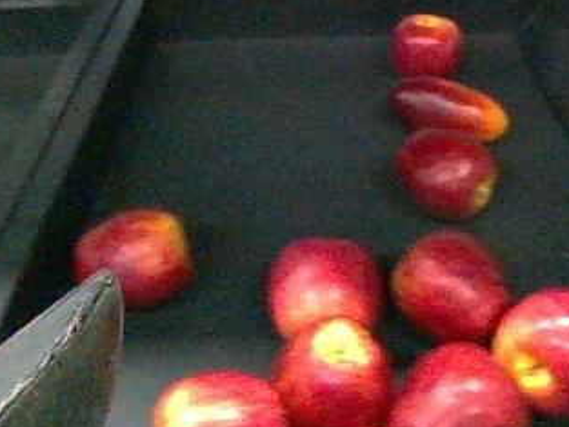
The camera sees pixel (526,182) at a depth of 0.700 m.
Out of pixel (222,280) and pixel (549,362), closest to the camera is pixel (549,362).
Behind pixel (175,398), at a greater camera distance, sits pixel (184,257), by 0.155 m.
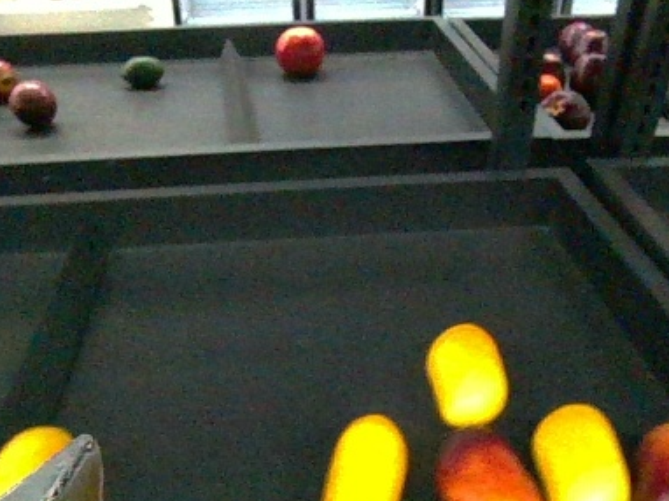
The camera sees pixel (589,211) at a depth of 0.832 m.
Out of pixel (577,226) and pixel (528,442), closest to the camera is pixel (528,442).
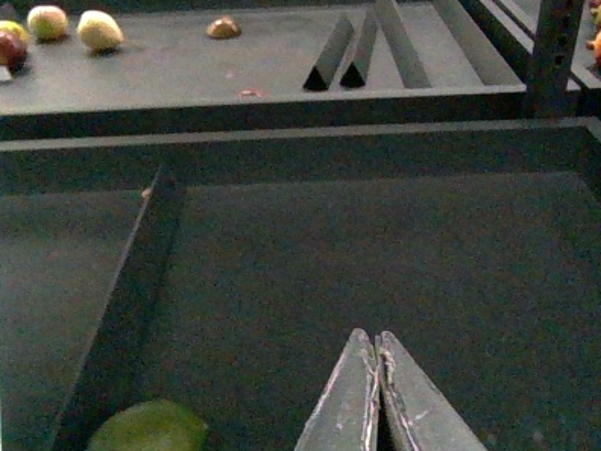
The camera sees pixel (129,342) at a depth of 0.582 m.
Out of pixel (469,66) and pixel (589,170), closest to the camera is pixel (589,170).
